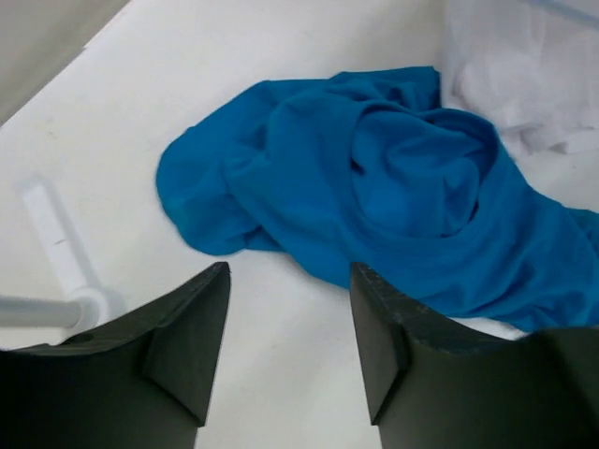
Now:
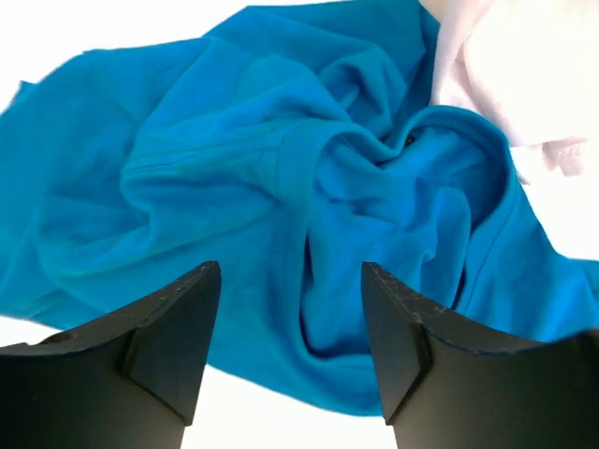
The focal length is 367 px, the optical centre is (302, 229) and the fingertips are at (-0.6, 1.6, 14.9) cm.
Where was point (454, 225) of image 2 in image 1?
[467, 177]
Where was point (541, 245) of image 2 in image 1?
[533, 199]
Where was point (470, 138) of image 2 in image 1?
[472, 133]
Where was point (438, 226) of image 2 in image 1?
[455, 175]
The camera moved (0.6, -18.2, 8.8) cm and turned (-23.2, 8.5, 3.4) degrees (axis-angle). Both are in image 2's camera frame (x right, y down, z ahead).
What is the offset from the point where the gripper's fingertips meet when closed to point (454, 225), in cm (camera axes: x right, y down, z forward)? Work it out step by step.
Same point in image 1: (467, 177)
Lens distortion: small
With the camera's turn undone = (467, 177) rotated by (23.2, -8.5, -3.4) degrees = (417, 5)
Shift in y = 5 − 225 = -220 px
Pixels from centre = 5 − 229 = -224 px
Depth = (focal length × move down − pixels from centre × move ahead) / shift = (367 × (-18.2) − (-224) × 8.8) / (-220) = (-6679.4 − (-1971.2)) / (-220) = -4708.2 / (-220) = 21.4 cm
Right of the camera = (x − centre x) × depth / focal length = (454 − 302) × 21.4 / 367 = 8.9 cm
Down from the camera = (y − centre y) × depth / focal length = (225 − 229) × 21.4 / 367 = -0.2 cm
From the fingertips = (right, down, depth) − fingertips = (8.9, -0.2, 21.4) − (-0.6, 1.6, 14.9) = (9.5, -1.8, 6.5) cm
Between the fingers? no
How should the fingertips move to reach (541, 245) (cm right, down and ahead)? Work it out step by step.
Same point in image 1: (533, 199)
Lens distortion: small
With the camera's turn undone = (533, 199) rotated by (23.2, -8.5, -3.4) degrees = (479, 31)
Shift in y = 31 − 245 = -214 px
Pixels from centre = 31 − 229 = -198 px
Depth = (focal length × move down − pixels from centre × move ahead) / shift = (367 × (-18.2) − (-198) × 8.8) / (-214) = (-6679.4 − (-1742.4)) / (-214) = -4937 / (-214) = 23.1 cm
Right of the camera ≈ 15.2 cm
Down from the camera ≈ 1.0 cm
From the fingertips = (right, down, depth) − fingertips = (15.2, 1.0, 23.1) − (-0.6, 1.6, 14.9) = (15.8, -0.6, 8.2) cm
Between the fingers? no
